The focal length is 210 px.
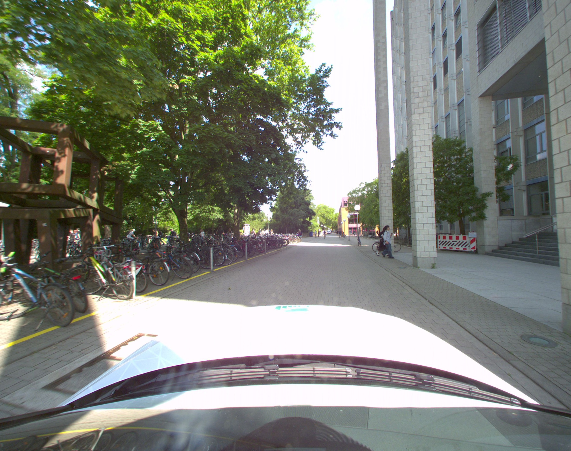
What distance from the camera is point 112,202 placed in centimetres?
1270

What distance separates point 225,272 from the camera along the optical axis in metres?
7.44

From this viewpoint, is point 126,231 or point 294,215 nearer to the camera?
point 126,231

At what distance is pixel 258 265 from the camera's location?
8822 mm

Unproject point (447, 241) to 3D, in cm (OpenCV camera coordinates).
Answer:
(1266, 140, 1716)

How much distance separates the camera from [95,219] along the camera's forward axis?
327 inches

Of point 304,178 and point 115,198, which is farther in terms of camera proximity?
point 304,178

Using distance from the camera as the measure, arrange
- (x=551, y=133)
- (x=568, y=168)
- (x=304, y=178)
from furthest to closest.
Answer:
(x=304, y=178) → (x=551, y=133) → (x=568, y=168)

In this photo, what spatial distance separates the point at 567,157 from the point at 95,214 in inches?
491

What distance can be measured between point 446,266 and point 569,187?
6.05 metres

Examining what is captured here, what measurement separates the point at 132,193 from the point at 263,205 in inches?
334

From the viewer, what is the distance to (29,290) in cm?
349

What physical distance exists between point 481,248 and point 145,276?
16.3m

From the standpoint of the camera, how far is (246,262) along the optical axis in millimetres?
9521

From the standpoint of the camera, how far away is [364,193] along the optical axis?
4747 cm

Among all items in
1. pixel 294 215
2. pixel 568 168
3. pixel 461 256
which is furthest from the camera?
pixel 294 215

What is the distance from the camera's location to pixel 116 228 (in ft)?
33.3

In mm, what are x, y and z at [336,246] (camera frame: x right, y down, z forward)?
(4253, 2037, 19406)

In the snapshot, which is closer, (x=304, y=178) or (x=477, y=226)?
(x=477, y=226)

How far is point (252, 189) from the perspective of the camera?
10.7m

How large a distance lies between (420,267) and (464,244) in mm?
10138

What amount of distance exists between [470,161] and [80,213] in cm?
2152

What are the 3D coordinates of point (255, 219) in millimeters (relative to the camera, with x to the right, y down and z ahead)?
(-8501, -1211, 53279)
